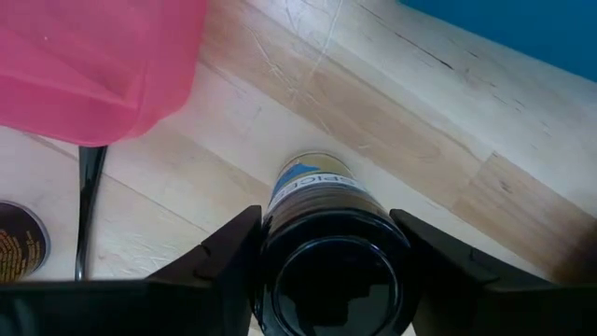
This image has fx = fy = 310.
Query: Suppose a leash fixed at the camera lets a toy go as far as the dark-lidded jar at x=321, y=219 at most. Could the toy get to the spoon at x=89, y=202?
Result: no
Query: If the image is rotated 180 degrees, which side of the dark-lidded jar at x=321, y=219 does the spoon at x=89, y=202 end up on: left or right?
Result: right
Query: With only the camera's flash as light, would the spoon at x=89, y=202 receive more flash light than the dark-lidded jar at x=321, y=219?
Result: no
